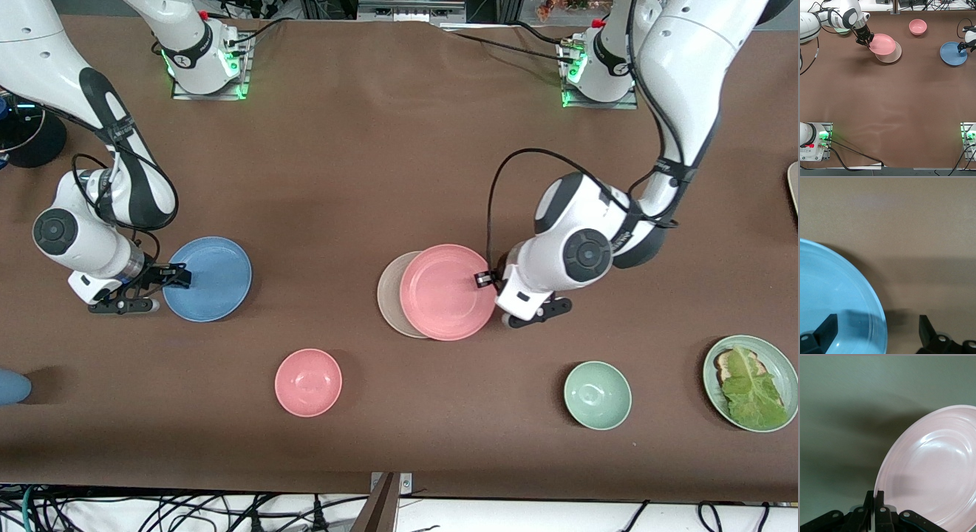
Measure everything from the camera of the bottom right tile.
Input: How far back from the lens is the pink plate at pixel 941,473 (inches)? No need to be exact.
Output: 7 inches
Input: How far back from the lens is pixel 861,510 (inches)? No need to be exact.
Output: 5 inches
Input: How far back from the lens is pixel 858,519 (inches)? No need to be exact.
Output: 4 inches
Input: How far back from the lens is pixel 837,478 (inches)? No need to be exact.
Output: 10 inches
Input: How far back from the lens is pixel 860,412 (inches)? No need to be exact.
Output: 9 inches
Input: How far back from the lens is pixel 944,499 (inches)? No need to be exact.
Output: 8 inches
